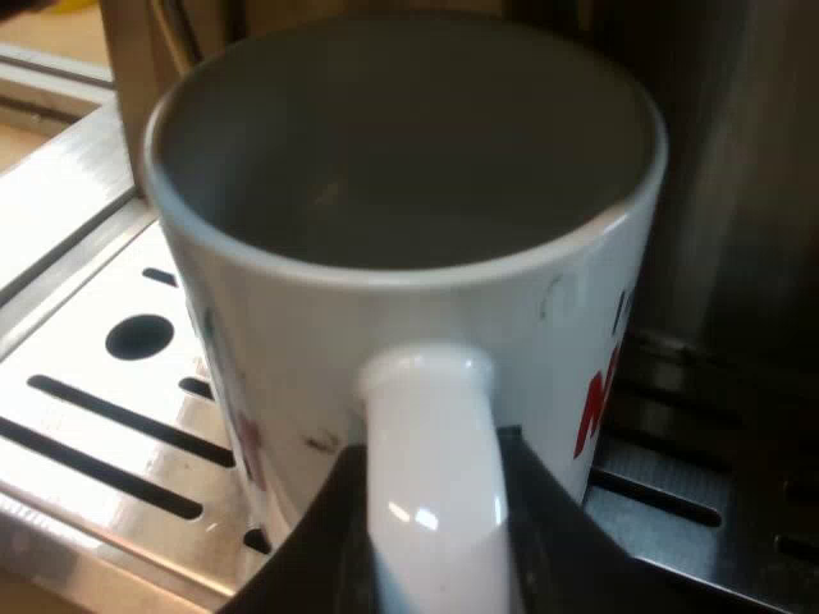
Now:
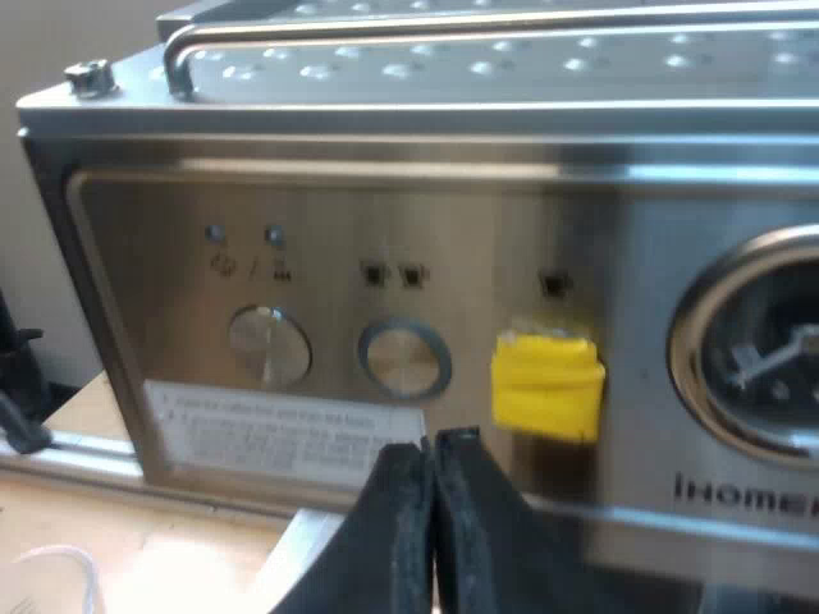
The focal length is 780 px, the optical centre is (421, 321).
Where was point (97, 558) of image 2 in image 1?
out of view
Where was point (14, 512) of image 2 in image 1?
out of view
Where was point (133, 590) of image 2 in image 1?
out of view
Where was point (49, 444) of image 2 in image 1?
out of view
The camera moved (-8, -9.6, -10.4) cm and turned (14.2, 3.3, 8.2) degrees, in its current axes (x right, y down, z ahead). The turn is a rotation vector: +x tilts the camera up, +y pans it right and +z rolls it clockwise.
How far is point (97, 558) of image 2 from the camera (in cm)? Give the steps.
Match in image 1: out of view, so can't triangulate
Depth: about 49.1 cm
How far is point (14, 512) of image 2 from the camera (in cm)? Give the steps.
Match in image 1: out of view, so can't triangulate
Depth: about 53.3 cm
